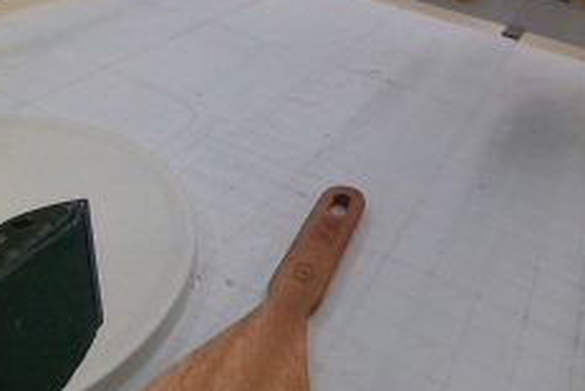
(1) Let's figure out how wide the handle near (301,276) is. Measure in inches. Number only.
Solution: 0.9
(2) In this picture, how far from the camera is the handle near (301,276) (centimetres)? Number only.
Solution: 24.9
